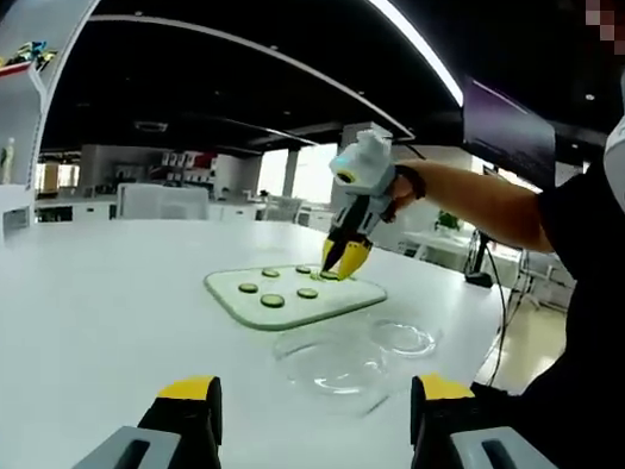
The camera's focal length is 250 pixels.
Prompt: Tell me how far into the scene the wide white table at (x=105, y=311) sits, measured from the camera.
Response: 8.6 inches

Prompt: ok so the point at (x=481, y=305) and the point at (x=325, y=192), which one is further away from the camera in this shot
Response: The point at (x=325, y=192)

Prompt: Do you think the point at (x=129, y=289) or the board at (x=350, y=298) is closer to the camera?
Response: The point at (x=129, y=289)

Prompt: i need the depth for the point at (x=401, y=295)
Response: 17.7 inches

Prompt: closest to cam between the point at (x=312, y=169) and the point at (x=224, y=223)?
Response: The point at (x=224, y=223)

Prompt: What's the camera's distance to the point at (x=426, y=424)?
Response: 2.4 inches

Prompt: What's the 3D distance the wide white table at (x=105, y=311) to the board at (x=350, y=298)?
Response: 14.1 inches

